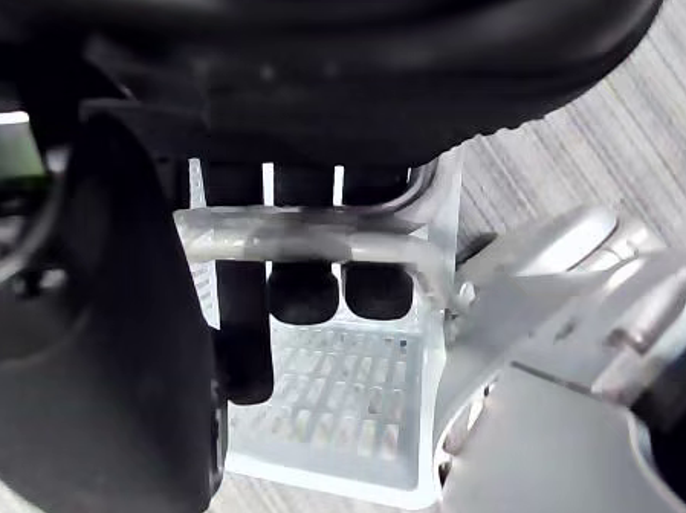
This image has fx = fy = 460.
Q1. Tell me how far into the scene pixel (501, 158) sits, measured from the camera. In m, please. Tell me briefly.
A1. Around 0.65 meters.

Q2. Tell me how far into the scene pixel (191, 402) sits, measured from the camera. In m, please. Tell me briefly.
A2. Around 0.07 meters.

Q3. Tell me how far into the scene pixel (604, 412) sits, measured from the camera. In m, please. Tell me briefly.
A3. Around 0.16 meters.

Q4. Tell me how far into the scene pixel (601, 167) sits, measured from the camera. In m, please. Tell me briefly.
A4. Around 0.63 meters.

Q5. Tell me how far into the scene pixel (601, 486) sits, measured from the camera. In m, please. Tell me briefly.
A5. Around 0.15 meters.

Q6. Tell me how far into the scene pixel (43, 501) sits, measured from the camera. In m, please. Tell me briefly.
A6. Around 0.06 meters.

